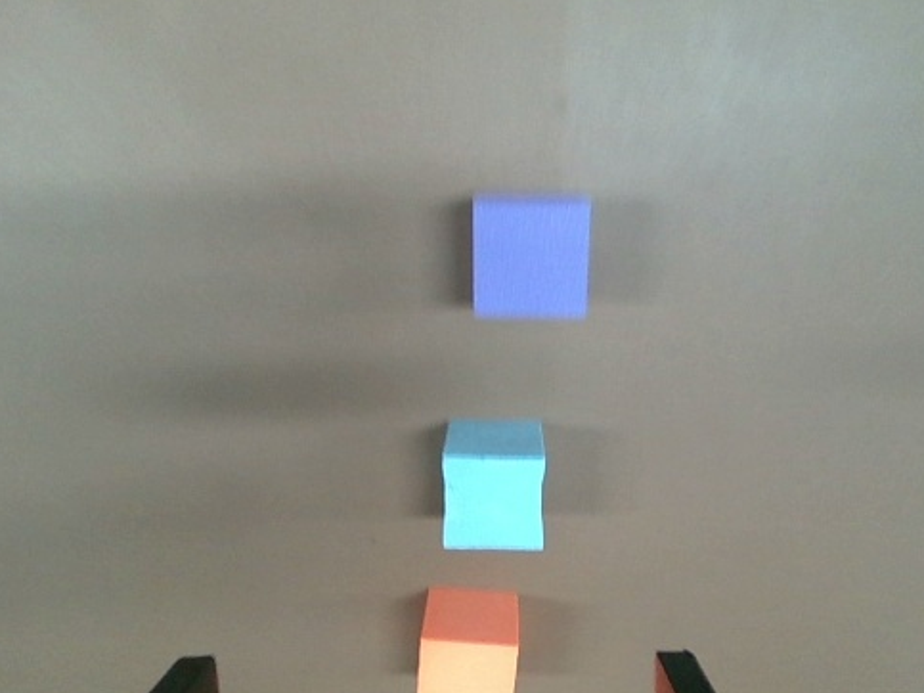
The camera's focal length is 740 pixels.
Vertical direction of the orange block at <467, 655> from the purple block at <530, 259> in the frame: down
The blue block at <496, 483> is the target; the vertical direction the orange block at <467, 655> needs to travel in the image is up.
